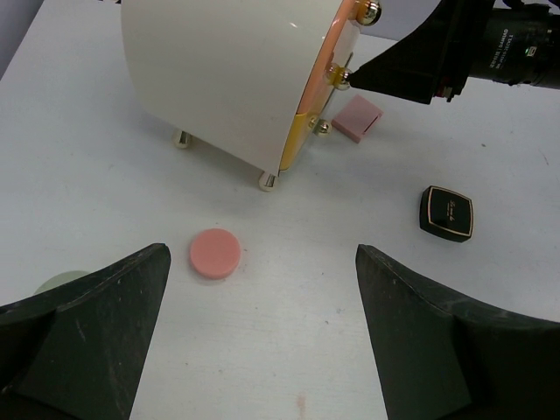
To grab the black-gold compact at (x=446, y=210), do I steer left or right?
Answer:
The black-gold compact at (x=446, y=210) lies to the gripper's right.
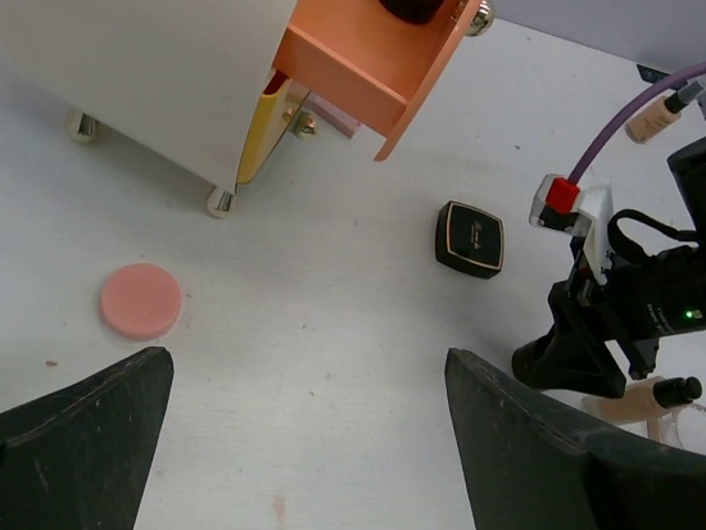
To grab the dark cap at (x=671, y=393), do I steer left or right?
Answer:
The dark cap at (x=671, y=393) lies to the gripper's right.
